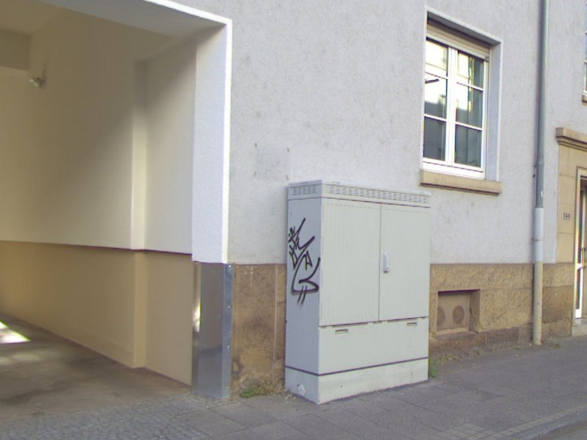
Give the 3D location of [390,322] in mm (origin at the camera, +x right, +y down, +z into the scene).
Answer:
(910, 926, 5552)

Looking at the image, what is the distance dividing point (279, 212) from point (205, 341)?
1262mm

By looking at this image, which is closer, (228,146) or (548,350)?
(228,146)

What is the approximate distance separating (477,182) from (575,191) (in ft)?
8.09

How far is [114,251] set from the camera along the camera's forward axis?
7.06 metres

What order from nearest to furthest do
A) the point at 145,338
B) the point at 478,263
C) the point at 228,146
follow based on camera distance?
the point at 228,146, the point at 145,338, the point at 478,263

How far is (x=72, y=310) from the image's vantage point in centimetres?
818

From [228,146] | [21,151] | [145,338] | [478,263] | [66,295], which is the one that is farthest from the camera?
[21,151]

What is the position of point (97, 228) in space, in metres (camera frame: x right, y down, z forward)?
(-2.20, 0.10, 7.25)

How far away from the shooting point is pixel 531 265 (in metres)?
7.90

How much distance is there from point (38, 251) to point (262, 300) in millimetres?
5373

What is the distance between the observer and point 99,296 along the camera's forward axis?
7.41m

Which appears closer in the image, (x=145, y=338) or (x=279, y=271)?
(x=279, y=271)

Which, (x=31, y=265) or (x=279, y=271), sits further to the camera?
(x=31, y=265)

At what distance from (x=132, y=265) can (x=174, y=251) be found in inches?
29.3

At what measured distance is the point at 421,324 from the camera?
18.9 ft

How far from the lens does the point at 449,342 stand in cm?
688

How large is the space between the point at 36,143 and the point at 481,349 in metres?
6.88

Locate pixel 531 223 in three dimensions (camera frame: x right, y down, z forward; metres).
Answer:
(3.25, 0.03, 7.94)

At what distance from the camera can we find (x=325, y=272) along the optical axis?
512 cm

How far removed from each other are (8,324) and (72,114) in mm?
3202

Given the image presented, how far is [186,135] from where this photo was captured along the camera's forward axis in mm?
5799

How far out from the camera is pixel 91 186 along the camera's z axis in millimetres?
7473
